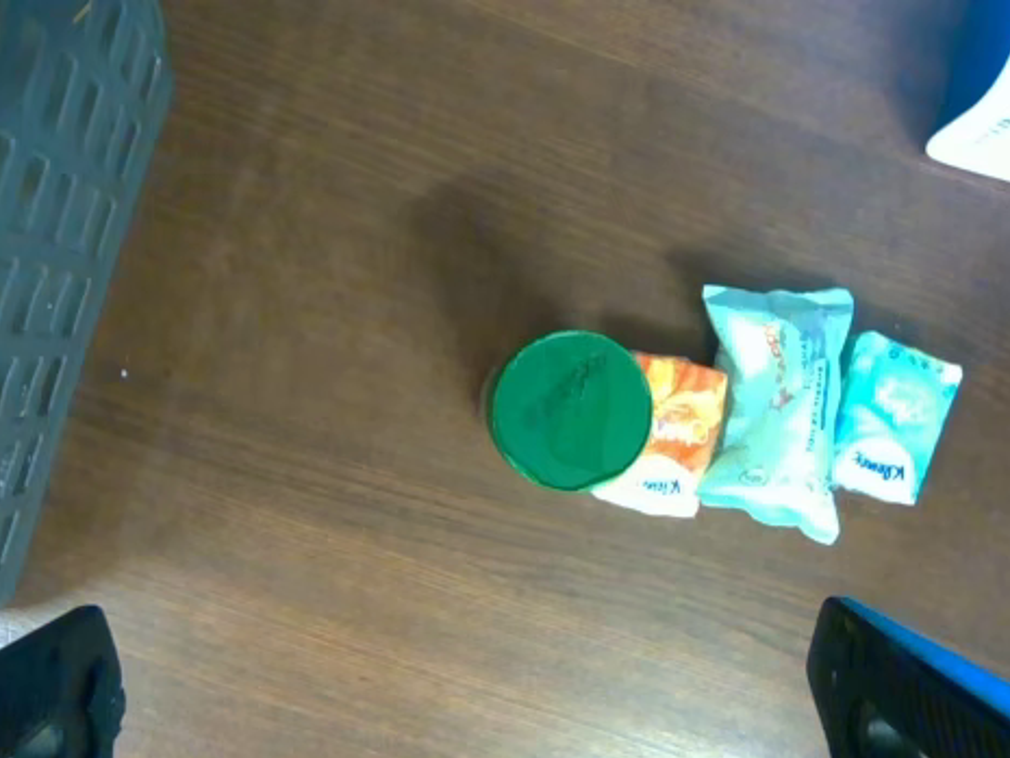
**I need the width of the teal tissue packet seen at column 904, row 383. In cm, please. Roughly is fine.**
5 centimeters

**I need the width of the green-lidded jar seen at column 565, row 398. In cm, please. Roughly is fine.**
6 centimeters

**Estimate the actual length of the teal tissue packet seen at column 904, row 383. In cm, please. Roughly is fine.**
7 centimeters

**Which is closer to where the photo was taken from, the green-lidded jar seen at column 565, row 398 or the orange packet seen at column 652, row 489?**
the green-lidded jar

